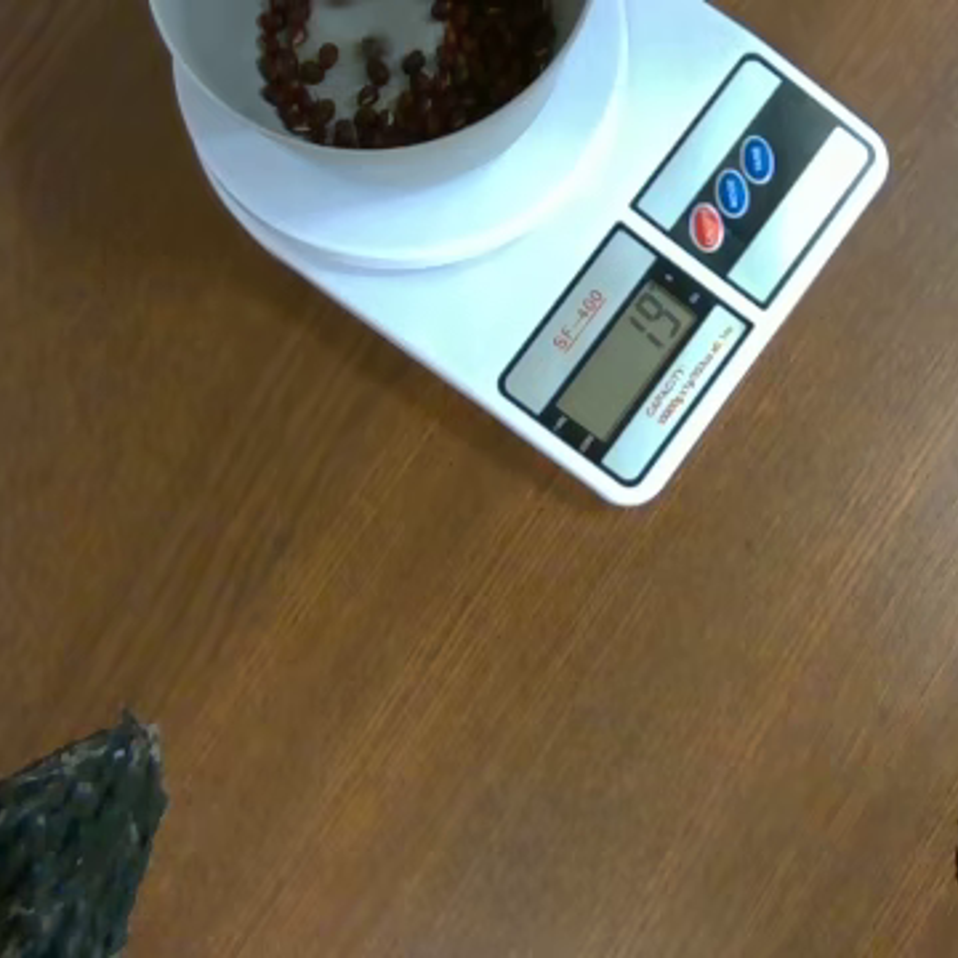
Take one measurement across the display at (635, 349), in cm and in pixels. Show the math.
Real span ≈ 5.1 cm
Edges: (581, 423), (673, 299)
Apparent span = √((673 − 581)² + (423 − 299)²) = 154 px
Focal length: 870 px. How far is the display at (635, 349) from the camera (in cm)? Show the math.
Depth = focal length × real span ÷ apparent span = 870 × 5.1 ÷ 154 = 28.8 cm
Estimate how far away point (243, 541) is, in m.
0.293
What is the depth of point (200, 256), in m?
0.304
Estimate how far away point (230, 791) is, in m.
0.284
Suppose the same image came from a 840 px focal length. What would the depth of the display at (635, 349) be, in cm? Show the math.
Depth = focal length × real span ÷ apparent span = 840 × 5.1 ÷ 154 = 27.8 cm
